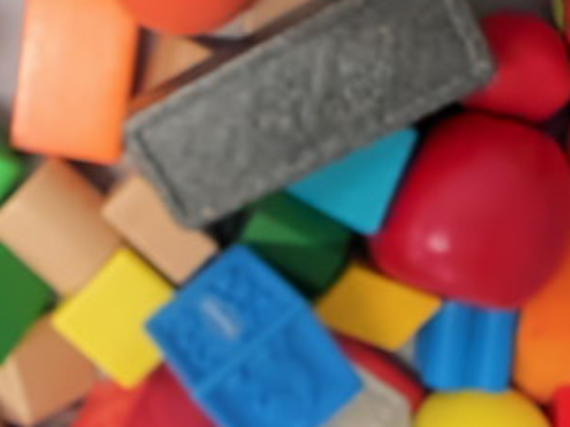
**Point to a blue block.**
column 246, row 352

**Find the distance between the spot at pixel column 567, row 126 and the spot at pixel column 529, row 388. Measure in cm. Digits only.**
11.2

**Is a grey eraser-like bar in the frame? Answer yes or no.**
Yes.

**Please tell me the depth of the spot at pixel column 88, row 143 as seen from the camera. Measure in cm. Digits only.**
38.8

